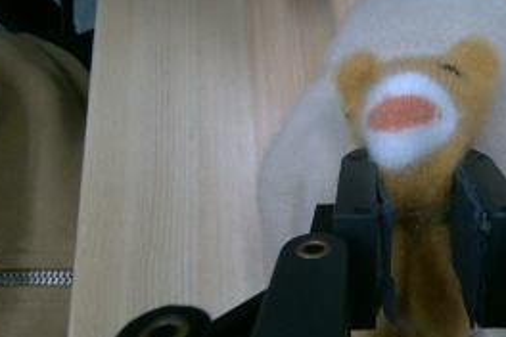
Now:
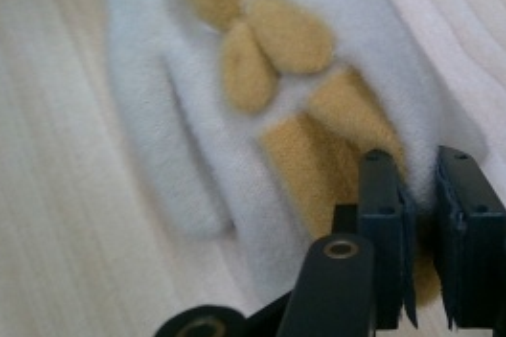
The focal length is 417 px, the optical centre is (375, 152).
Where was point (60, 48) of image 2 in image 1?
[243, 178]
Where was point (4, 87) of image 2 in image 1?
[189, 202]
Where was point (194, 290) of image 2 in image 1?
out of view
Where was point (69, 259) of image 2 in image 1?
out of view
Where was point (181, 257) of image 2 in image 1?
out of view
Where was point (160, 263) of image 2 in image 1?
out of view
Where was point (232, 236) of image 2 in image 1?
out of view
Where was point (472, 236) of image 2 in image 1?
on the gripper
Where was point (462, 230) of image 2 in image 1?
on the gripper
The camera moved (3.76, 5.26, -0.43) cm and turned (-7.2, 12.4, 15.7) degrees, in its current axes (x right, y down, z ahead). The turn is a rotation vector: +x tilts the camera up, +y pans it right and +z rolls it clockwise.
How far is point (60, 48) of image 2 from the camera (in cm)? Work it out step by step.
In image 1: (243, 178)
Lens distortion: small
With the camera's turn undone = (243, 178) rotated by (7.2, -12.4, -15.7) degrees = (143, 177)
Shift in y = 177 - 48 = 129 px
Pixels from centre = 177 - 152 = 25 px
Depth = (focal length * move down - pixels from centre * move ahead) / shift = (417 * 5.26 - 25 * (-0.43)) / 129 = (2193.42 - (-10.75)) / 129 = 2204.17 / 129 = 17.1 cm
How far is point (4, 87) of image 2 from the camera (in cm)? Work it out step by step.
In image 1: (189, 202)
Lens distortion: small
With the camera's turn undone = (189, 202) rotated by (7.2, -12.4, -15.7) degrees = (89, 220)
Shift in y = 220 - 87 = 133 px
Pixels from centre = 220 - 152 = 68 px
Depth = (focal length * move down - pixels from centre * move ahead) / shift = (417 * 5.26 - 68 * (-0.43)) / 133 = (2193.42 - (-29.24)) / 133 = 2222.66 / 133 = 16.7 cm
